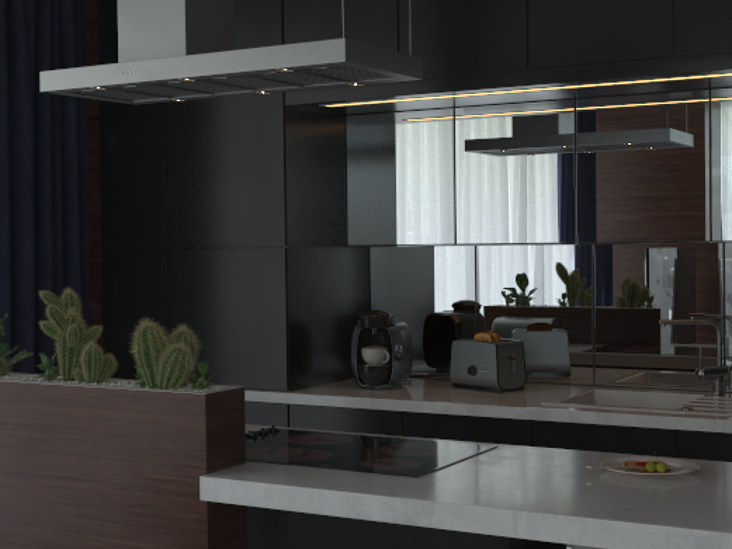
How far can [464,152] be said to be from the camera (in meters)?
4.93

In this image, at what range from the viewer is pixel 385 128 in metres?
5.09

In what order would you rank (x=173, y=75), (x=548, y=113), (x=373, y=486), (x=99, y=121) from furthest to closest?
(x=99, y=121) > (x=548, y=113) > (x=173, y=75) > (x=373, y=486)

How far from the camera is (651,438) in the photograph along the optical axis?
4127 millimetres

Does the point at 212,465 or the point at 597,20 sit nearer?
the point at 212,465

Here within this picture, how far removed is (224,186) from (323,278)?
0.55 meters

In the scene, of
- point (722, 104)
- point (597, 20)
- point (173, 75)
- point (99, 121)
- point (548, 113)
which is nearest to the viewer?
point (173, 75)

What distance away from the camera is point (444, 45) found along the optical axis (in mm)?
4433

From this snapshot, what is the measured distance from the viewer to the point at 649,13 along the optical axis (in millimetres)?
4082

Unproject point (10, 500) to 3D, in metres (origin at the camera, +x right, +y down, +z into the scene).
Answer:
(-1.00, 0.64, 3.45)

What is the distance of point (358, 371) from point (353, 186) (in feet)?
2.63

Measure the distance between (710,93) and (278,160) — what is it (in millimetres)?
1604

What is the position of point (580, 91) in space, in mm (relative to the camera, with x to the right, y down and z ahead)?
(772, -658, 4504)

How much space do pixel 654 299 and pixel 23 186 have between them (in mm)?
2500

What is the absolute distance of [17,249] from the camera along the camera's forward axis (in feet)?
16.0

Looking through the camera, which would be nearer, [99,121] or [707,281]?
[707,281]

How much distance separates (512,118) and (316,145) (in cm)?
78

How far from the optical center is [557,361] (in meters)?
4.98

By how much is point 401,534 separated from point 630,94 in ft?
7.25

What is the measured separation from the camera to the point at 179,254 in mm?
5028

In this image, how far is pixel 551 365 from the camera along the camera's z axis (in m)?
4.99

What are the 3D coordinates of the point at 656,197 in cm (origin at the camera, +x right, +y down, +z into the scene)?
(106, -28, 457)

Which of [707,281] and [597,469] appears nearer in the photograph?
[597,469]
